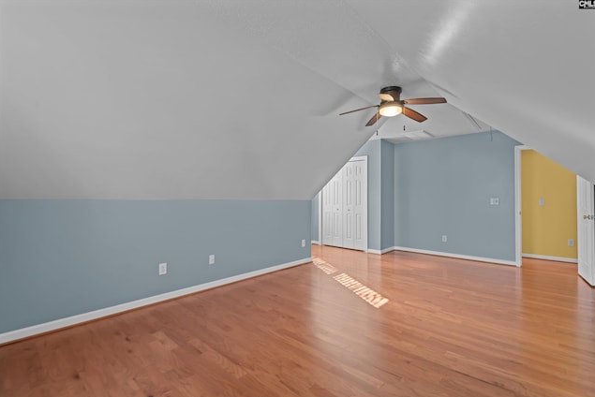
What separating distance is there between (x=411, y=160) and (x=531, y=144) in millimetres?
3315

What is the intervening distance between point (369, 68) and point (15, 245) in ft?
11.4

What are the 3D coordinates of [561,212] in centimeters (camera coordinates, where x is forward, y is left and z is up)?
(531, -484, -25)

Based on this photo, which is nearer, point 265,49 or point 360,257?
point 265,49

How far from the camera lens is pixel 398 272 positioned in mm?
4628

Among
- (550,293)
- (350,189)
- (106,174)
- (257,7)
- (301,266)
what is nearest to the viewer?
(257,7)

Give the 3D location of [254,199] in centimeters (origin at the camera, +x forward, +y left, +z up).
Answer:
(440, 65, -2)

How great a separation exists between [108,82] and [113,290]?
6.79 ft

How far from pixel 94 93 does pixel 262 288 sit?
110 inches

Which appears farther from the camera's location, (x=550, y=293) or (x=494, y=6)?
(x=550, y=293)

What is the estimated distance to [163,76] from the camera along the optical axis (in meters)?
2.27

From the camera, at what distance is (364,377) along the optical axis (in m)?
1.93

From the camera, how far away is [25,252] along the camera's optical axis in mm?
2522

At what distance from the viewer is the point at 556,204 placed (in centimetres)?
536

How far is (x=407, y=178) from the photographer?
20.7 ft

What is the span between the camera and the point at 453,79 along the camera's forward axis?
2.02 metres

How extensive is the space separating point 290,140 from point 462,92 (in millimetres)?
2026

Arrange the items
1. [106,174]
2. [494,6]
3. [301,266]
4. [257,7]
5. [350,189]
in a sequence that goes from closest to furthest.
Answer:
[494,6], [257,7], [106,174], [301,266], [350,189]

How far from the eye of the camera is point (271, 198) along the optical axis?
4.61 metres

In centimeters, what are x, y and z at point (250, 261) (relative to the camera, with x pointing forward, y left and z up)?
(434, 70, -95)

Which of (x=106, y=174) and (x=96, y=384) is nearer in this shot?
(x=96, y=384)

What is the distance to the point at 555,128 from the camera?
1.88 meters

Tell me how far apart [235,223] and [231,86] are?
2.07 meters
